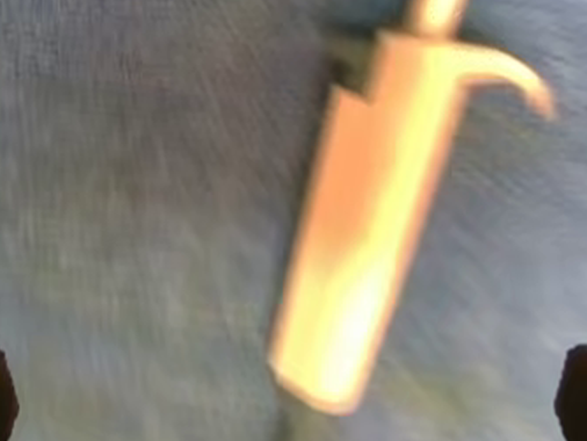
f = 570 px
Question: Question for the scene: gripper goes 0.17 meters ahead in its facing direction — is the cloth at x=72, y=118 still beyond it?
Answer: nope

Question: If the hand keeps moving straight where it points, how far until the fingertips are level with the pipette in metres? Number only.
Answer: 0.071

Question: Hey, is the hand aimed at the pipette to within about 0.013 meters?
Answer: nope

